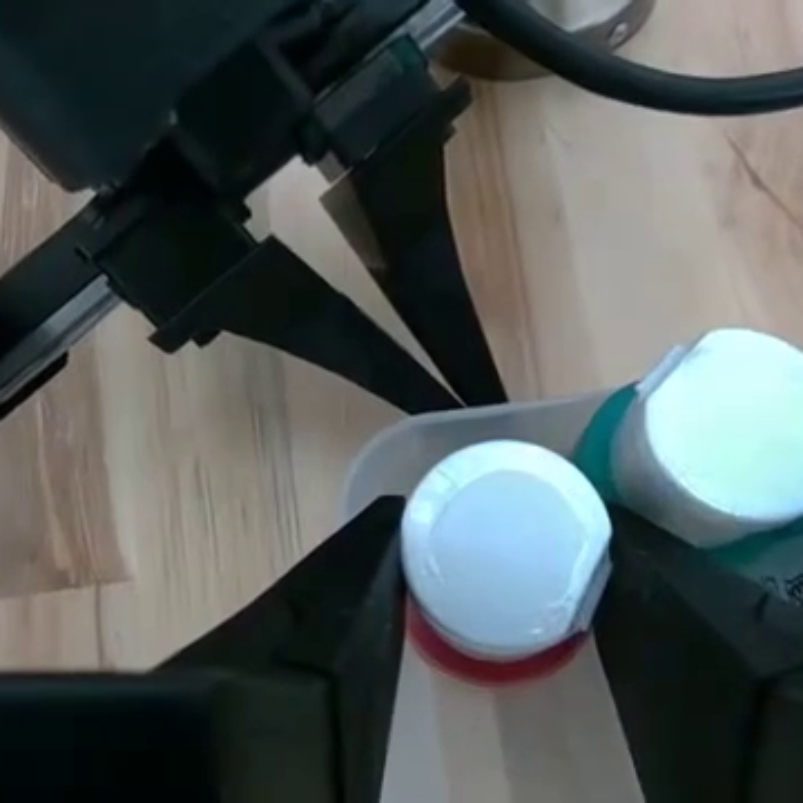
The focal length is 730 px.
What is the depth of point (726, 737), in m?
0.065
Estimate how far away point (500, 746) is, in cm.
17.6
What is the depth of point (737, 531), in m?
0.095
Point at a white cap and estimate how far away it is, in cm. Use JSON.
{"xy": [507, 527], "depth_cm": 9.0}
